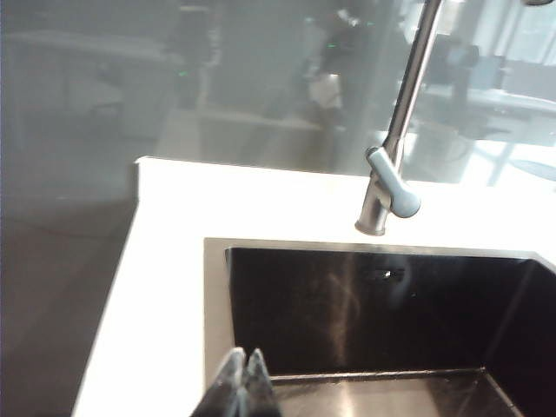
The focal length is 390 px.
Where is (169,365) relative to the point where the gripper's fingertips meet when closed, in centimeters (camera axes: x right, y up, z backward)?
(-7.8, -7.9, -20.3)

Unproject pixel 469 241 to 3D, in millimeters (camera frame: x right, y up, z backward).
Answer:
(283, -48, -609)

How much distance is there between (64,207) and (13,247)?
0.091m

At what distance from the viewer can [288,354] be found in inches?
21.11

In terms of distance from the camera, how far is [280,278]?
48.7cm

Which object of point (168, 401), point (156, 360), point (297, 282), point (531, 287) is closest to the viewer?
point (168, 401)

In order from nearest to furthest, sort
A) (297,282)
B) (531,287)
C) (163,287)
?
1. (163,287)
2. (297,282)
3. (531,287)

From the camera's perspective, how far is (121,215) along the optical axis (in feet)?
1.848

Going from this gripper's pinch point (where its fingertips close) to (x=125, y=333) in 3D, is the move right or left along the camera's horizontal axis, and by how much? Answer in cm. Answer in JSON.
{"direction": "left", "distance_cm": 12.0}

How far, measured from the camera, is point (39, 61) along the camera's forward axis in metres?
0.469

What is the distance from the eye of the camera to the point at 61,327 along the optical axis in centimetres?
60.7

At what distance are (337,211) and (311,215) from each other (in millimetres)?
47

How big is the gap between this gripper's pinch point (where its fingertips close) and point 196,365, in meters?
0.230

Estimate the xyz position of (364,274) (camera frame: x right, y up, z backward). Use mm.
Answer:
(103, -85, -513)

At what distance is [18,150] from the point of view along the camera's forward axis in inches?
19.70

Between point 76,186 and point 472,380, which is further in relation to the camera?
point 472,380

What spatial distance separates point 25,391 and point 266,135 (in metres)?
0.565

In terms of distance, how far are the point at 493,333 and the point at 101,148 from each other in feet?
2.059

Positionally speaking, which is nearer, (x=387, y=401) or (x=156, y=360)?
(x=156, y=360)

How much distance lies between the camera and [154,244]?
449 mm

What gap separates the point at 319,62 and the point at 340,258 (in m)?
0.271

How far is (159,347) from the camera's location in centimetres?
31.3

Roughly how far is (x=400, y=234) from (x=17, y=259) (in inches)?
21.41

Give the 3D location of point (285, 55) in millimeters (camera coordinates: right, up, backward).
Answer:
(0, 208, -532)

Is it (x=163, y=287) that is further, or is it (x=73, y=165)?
(x=73, y=165)

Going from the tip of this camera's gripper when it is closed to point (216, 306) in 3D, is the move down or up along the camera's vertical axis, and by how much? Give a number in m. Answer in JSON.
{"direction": "down", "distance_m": 0.051}

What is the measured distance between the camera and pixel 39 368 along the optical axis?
0.626 meters
